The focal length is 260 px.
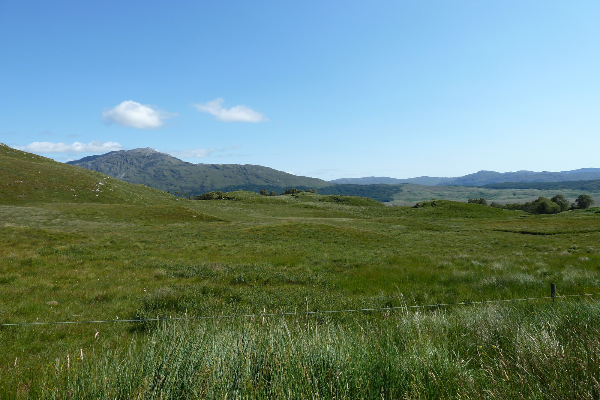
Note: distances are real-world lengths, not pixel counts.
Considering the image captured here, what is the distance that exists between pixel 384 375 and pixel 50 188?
76.8m

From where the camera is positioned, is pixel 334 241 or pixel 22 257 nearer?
pixel 22 257

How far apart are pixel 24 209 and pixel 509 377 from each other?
56.3 m

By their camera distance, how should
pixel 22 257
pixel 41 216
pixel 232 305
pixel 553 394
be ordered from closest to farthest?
1. pixel 553 394
2. pixel 232 305
3. pixel 22 257
4. pixel 41 216

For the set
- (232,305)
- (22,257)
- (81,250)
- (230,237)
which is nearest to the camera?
(232,305)

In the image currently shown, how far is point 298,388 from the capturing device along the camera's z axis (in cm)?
251

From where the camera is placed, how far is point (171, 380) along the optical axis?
2678 millimetres

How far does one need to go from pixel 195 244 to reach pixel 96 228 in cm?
1834

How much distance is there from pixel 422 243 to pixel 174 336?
27.9m

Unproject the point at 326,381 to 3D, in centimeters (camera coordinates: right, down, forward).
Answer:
(27, 186, 270)

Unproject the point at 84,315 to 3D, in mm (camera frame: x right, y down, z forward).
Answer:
(-5283, 2836, 6449)

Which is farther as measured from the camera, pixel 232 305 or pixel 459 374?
pixel 232 305

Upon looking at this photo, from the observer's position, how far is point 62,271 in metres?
10.2

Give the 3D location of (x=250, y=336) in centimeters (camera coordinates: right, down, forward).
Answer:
(-70, 192, 369)

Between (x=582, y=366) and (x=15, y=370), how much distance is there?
21.4 feet

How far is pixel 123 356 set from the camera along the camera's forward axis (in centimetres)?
372

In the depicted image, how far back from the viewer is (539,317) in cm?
458

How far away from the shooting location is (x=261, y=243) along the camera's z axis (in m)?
23.6

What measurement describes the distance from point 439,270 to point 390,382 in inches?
445

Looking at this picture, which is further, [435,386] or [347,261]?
[347,261]

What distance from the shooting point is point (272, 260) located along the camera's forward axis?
15.5 m

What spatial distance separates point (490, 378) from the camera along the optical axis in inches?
108

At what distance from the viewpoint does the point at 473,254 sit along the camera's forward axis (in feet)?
62.8
